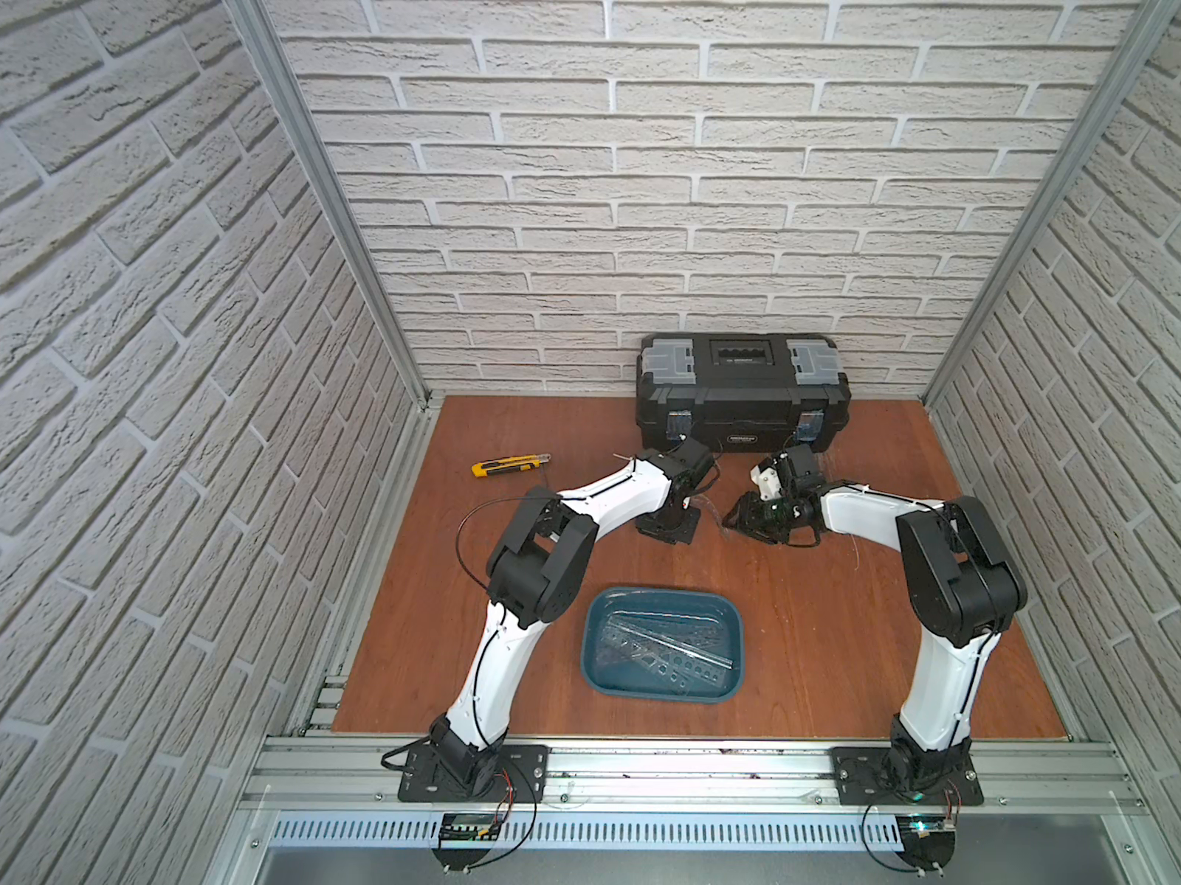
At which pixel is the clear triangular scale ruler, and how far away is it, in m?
(675, 662), 0.854 m
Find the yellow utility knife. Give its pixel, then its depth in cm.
(508, 463), 110.4 cm
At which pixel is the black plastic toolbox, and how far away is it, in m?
(777, 393), 1.007 m
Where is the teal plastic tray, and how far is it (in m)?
(639, 642), 0.872 m
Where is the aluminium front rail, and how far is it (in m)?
(583, 777), 0.765 m
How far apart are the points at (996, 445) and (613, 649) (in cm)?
82.1
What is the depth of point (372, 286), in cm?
101.5
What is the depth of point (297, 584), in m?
0.84
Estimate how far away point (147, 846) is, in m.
0.60
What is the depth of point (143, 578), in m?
0.58
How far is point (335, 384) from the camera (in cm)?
93.7
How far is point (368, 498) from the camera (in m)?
1.07
